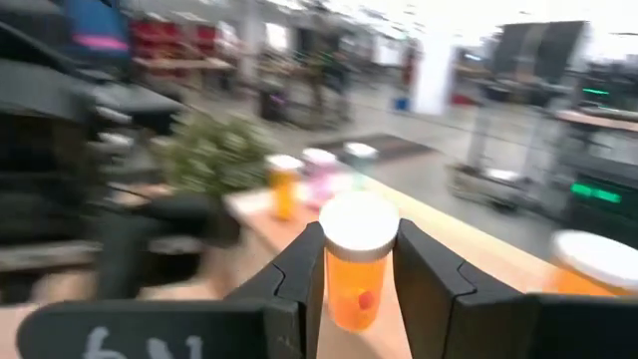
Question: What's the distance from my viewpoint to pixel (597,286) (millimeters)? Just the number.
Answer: 177

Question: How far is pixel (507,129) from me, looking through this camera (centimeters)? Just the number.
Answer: 369.8

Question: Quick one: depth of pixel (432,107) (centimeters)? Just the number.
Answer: 494.8

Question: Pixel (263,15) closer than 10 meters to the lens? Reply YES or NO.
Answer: YES

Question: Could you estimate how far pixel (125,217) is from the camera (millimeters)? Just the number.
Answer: 178

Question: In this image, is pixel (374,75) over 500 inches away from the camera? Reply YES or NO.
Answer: NO

